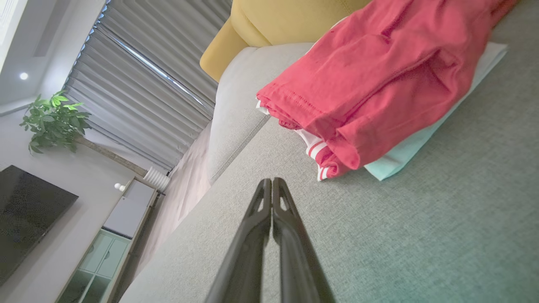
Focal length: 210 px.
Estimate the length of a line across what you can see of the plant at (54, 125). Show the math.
Actual size ≈ 69.6 cm
Endpoints: (53, 94), (56, 146)
Apparent size = sqrt((56 - 53)^2 + (146 - 94)^2) = 52 px
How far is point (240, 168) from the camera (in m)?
0.359
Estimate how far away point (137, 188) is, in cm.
275.8
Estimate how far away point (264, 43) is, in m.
1.496
